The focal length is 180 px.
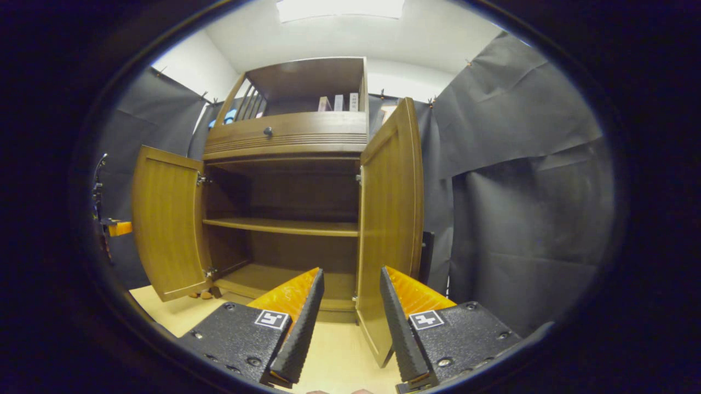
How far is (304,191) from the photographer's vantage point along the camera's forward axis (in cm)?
75.9

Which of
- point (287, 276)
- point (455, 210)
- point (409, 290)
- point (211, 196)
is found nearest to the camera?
point (409, 290)

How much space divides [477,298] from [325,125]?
1.06 meters

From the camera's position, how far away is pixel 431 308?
7.5 centimetres

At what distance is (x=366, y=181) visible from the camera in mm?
417

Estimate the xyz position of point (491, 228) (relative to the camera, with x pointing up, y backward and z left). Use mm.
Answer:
(-142, -610, -633)

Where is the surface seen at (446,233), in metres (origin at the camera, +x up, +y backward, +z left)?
(-0.267, -1.112, -0.668)

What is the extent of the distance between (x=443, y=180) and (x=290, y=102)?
118.1 cm

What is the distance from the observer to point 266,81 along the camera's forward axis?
0.64m

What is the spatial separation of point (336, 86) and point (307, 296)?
99.5 centimetres

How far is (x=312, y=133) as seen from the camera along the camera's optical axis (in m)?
0.45

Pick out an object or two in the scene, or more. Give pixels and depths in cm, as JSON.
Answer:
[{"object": "shoe cabinet", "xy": [285, 137], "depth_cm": 44.6}]

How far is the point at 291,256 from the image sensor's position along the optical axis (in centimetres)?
75.2

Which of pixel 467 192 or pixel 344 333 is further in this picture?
pixel 467 192

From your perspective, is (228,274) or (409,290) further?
(228,274)

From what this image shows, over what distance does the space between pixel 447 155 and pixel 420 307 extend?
1.20m

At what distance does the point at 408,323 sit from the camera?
0.06m

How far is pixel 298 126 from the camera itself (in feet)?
1.49
